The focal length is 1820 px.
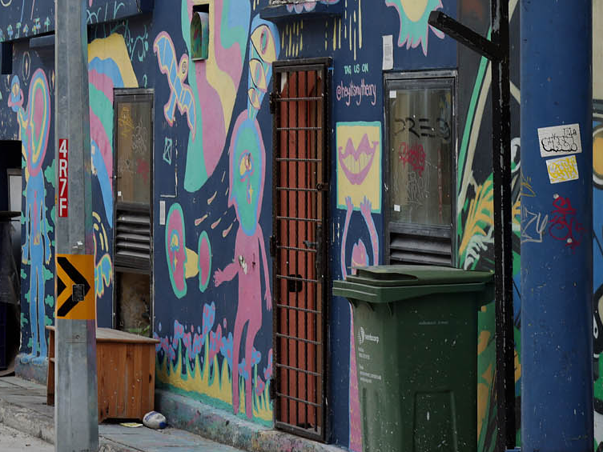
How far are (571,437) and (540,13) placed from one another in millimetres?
1736

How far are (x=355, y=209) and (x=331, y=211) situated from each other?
11.3 inches

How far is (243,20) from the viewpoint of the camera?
11.7 metres

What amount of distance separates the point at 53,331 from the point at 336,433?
14.6ft

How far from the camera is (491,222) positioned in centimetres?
889

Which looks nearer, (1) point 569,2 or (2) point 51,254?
(1) point 569,2

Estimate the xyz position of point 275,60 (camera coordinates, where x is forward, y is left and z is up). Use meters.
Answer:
(11.22, 0.16, 1.03)

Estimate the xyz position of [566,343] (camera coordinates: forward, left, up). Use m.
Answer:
(7.43, -1.08, -0.48)

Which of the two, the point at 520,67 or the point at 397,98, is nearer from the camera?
the point at 520,67

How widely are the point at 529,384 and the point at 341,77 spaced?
3.36 metres

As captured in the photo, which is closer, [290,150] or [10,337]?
[290,150]

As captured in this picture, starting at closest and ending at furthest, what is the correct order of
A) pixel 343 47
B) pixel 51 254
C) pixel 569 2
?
pixel 569 2 → pixel 343 47 → pixel 51 254

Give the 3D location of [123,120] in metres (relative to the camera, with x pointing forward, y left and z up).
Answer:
(14.00, 1.37, 0.81)

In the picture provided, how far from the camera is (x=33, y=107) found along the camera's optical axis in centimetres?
1582

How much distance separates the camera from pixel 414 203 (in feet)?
32.2

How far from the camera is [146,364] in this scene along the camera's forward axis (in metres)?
12.7

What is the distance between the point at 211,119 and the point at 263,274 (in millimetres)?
1356

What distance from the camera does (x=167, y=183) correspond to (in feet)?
42.9

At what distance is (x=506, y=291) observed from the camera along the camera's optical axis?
26.3 ft

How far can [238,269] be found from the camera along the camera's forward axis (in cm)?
1189

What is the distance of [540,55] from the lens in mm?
7425

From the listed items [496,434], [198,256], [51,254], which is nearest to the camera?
[496,434]

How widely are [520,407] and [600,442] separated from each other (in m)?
0.43
